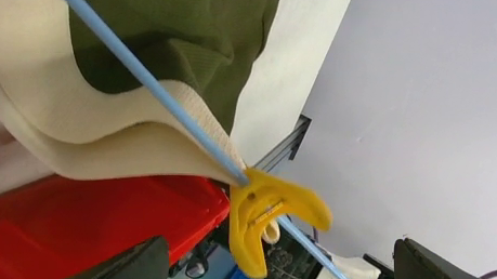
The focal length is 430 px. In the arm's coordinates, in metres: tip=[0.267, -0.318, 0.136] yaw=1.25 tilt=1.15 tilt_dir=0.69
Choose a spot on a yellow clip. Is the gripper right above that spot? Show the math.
Yellow clip: at (269, 197)
Where the gripper would land: (65, 126)
Offset right in the picture ≈ 0.013 m
Offset up in the picture ≈ 0.003 m
Picture right, in the arm's axes = (cos(yaw), sin(yaw)) = (cos(1.25), sin(1.25)) = (0.315, 0.949)
Picture up, in the arm's axes = (-sin(yaw), cos(yaw)) = (-0.949, 0.315)
Move = offset right × picture right + offset up × picture up = 0.013 × (0.315, 0.949) + 0.003 × (-0.949, 0.315) = (0.001, 0.013) m
New position = tip + move = (0.267, -0.318) + (0.001, 0.013) = (0.268, -0.305) m
Distance to move = √(0.001² + 0.013²) = 0.013 m
Lined up (within 0.02 m)? 0.013 < 0.02, so yes
